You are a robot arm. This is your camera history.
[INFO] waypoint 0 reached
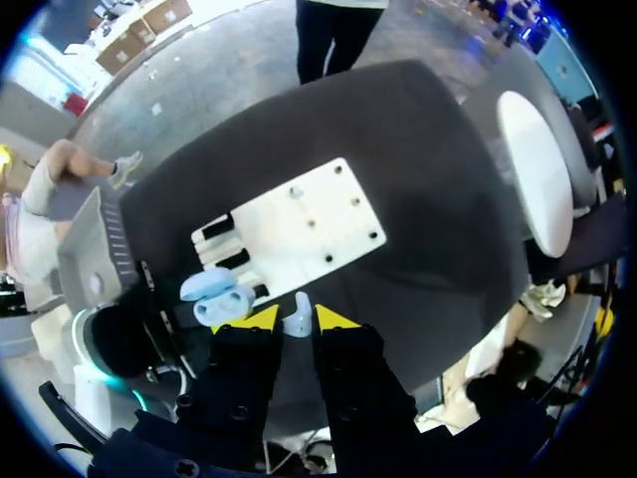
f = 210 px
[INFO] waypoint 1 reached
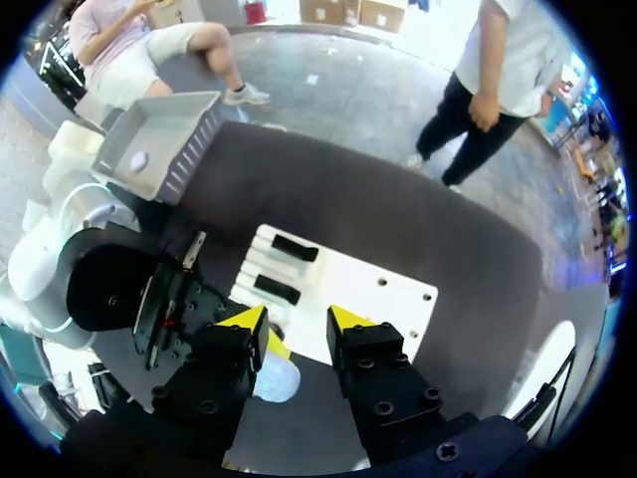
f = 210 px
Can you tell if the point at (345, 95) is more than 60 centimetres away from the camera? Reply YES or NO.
YES.

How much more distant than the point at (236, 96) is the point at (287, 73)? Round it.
47 centimetres.

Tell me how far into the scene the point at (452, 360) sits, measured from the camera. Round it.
24 centimetres.

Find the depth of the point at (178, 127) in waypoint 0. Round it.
117 centimetres.

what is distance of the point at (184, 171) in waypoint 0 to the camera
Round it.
35 centimetres.

